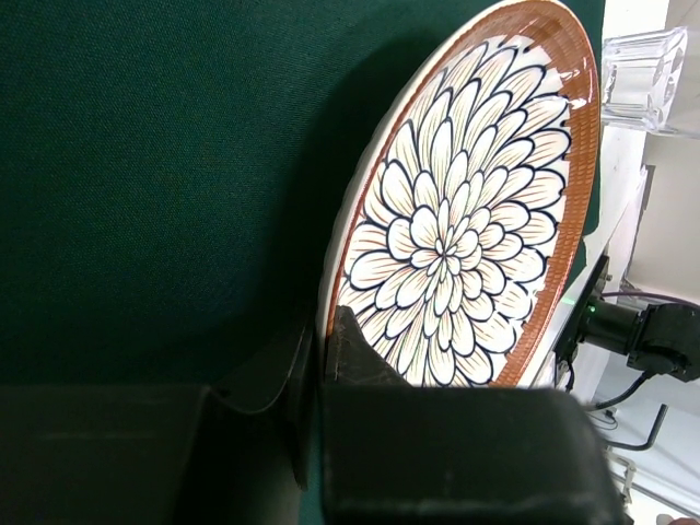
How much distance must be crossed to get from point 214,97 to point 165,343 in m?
0.066

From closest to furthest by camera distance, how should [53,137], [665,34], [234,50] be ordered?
[53,137]
[234,50]
[665,34]

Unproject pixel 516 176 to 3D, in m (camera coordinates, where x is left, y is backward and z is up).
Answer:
(-0.094, -0.230, 0.049)

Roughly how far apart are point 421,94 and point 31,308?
13.2cm

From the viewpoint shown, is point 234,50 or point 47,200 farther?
point 234,50

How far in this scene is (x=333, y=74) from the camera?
13.3 cm

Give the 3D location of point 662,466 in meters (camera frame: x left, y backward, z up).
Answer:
(-1.530, -2.029, -0.954)

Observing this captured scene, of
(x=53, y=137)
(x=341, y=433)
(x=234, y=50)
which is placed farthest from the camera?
(x=234, y=50)

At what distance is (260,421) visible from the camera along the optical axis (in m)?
0.054

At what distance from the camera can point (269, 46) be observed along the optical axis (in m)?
0.114

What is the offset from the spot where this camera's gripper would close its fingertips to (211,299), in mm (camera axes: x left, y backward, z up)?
(32, 26, 7)

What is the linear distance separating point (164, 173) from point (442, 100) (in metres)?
0.109

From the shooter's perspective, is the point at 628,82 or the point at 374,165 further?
the point at 628,82

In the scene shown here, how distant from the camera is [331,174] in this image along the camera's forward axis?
0.145 metres

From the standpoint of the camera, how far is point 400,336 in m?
0.197

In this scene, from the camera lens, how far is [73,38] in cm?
8.2

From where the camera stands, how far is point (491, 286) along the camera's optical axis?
0.822 ft

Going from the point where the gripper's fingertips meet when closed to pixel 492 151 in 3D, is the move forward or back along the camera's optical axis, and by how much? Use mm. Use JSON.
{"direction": "forward", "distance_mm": 59}

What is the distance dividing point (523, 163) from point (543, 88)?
41 millimetres

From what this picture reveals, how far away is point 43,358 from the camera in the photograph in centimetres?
9.3

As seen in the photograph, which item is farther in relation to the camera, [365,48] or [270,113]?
[365,48]

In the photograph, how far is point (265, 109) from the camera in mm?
118

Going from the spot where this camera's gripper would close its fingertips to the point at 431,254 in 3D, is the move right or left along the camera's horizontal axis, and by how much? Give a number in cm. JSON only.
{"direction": "right", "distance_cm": 4.6}

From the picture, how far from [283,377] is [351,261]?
76mm

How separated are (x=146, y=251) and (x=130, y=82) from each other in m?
0.038

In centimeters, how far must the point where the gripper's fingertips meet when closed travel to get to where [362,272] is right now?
2.3

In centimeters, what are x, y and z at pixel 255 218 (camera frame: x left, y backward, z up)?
(2.5, -12.7, 1.4)
